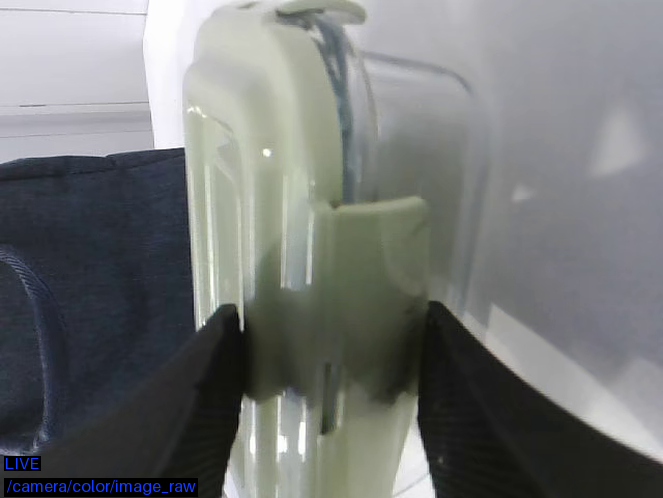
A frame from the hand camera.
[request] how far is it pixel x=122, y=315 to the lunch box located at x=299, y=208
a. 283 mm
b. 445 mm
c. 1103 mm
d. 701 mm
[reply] a
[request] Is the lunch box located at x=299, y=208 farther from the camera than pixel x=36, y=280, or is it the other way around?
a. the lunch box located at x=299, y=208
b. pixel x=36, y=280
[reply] b
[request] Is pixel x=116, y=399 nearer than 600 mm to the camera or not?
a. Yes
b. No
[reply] a
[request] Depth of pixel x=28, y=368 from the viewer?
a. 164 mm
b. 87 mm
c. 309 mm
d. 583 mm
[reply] c
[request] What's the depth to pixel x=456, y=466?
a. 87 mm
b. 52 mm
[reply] a
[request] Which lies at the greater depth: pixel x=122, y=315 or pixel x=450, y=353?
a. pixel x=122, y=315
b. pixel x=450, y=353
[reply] a
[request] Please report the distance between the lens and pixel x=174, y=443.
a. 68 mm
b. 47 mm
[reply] a
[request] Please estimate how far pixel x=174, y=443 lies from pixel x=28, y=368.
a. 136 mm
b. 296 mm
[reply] b
